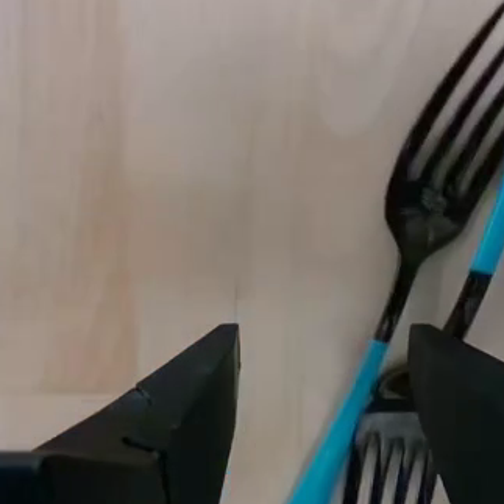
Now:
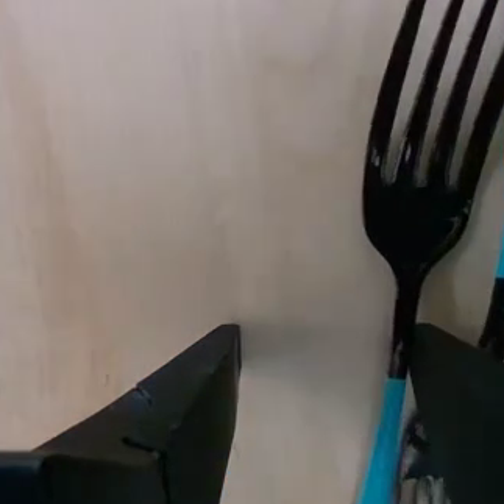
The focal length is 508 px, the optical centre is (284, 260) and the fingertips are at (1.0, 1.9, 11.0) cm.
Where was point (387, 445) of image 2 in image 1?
[357, 402]
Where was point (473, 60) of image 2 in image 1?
[502, 100]
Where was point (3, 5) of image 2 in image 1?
out of view
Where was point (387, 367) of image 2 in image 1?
[374, 332]
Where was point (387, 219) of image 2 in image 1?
[404, 211]
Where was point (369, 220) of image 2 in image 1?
[388, 207]
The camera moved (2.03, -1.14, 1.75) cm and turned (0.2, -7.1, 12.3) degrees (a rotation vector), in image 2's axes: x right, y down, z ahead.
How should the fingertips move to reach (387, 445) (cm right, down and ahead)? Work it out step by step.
Same point in image 1: (357, 402)
Lens distortion: small
Without the rotation = (357, 402) rotated by (-0.2, 7.1, -12.3) degrees = (452, 382)
Disparity in x = 452 - 387 = 65 px
Pixels from centre = 452 - 284 = 168 px
Depth = (focal length * move right - pixels from centre * move ahead) / disparity = (508 * 2.03 - 168 * 1.75) / 65 = (1031.24 - 294) / 65 = 737.24 / 65 = 11.3 cm
Right of the camera = (x - centre x) * depth / focal length = (387 - 284) * 11.3 / 508 = 2.3 cm
Down from the camera = (y - centre y) * depth / focal length = (445 - 260) * 11.3 / 508 = 4.1 cm
Offset = (right, down, depth) - fingertips = (2.3, 4.1, 11.3) - (1.0, 1.9, 11.0) = (1.3, 2.2, 0.3) cm
Would closing now pinch that exact spot? no
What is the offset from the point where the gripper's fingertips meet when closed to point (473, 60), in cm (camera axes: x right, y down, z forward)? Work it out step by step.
Same point in image 1: (502, 100)
Lens distortion: small
Without the rotation = (502, 100) rotated by (-0.2, 7.1, -12.3) degrees = (538, 40)
Disparity in x = 538 - 473 = 65 px
Pixels from centre = 538 - 284 = 254 px
Depth = (focal length * move right - pixels from centre * move ahead) / disparity = (508 * 2.03 - 254 * 1.75) / 65 = (1031.24 - 444.5) / 65 = 586.74 / 65 = 9.0 cm
Right of the camera = (x - centre x) * depth / focal length = (473 - 284) * 9.0 / 508 = 3.3 cm
Down from the camera = (y - centre y) * depth / focal length = (60 - 260) * 9.0 / 508 = -3.5 cm
Offset = (right, down, depth) - fingertips = (3.3, -3.5, 9.0) - (1.0, 1.9, 11.0) = (2.3, -5.4, -2.0) cm
Would closing now pinch that exact spot? no
